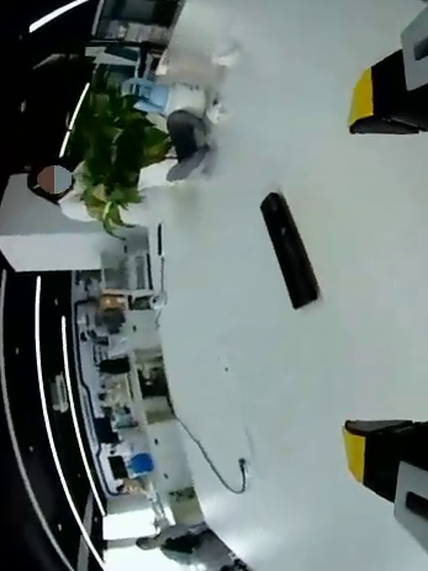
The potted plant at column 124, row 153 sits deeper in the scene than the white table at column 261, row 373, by 0.124 m.
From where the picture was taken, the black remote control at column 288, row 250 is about 0.298 m away.
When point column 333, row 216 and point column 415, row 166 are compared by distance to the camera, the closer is point column 415, row 166.
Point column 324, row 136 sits 0.235 m from the camera.
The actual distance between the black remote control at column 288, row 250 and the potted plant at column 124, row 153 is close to 0.441 m.
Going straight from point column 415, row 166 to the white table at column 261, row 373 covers 0.345 m.
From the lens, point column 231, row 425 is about 0.496 m away.
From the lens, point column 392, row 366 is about 0.184 m away.
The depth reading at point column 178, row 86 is 0.454 m.
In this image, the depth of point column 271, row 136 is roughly 0.318 m.
